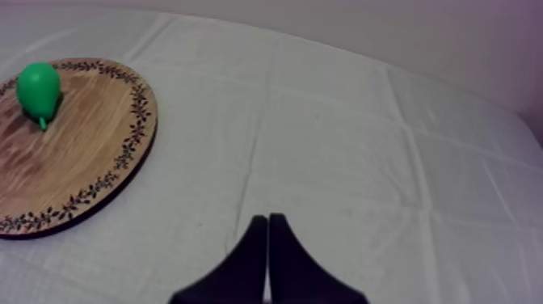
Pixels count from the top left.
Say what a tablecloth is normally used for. Covering and protecting a table.
Where along the depth axis is the pear at 38,90, counting from the camera? It's about 280 millimeters away.
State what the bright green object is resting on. The green object is resting on a round wooden board.
If you stretched a string from the pear at 38,90 straight to the board at 72,162, how long would it be? Looks like 101 millimeters.
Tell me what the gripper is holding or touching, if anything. The gripper does not appear to be holding anything.
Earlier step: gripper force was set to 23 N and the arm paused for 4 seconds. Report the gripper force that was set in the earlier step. The gripper force was set to 23 N.
